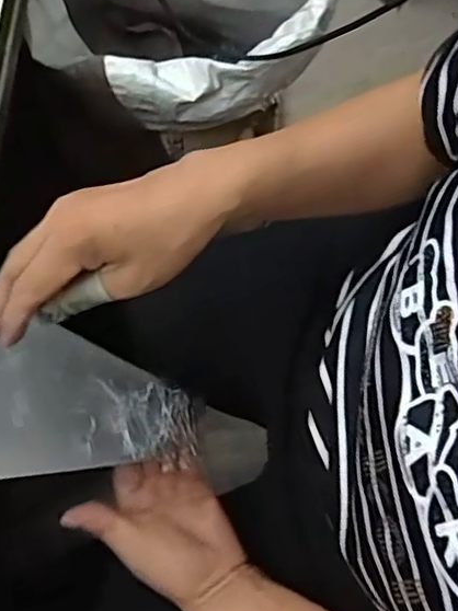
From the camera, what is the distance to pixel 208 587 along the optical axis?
0.445m

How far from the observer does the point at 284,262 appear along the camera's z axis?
0.656 m

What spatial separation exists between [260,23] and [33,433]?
2.548 feet

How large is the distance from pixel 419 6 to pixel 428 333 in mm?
1389

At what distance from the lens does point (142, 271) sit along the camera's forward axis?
1.129ft

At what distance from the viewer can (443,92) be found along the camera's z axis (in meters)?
0.389

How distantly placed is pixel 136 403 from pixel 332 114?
0.792 feet

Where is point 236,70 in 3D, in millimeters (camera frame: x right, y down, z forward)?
(5, -222, 604)

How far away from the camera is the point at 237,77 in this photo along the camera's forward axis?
613 mm

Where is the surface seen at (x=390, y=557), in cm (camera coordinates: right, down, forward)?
(7.6, 12.1, 33.7)

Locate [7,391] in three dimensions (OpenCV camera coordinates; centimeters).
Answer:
(-14.5, 5.5, 42.0)

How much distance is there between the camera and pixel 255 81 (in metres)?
0.617

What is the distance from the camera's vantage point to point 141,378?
487mm

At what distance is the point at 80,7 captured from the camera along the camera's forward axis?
3.099ft

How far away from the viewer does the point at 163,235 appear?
1.111 feet
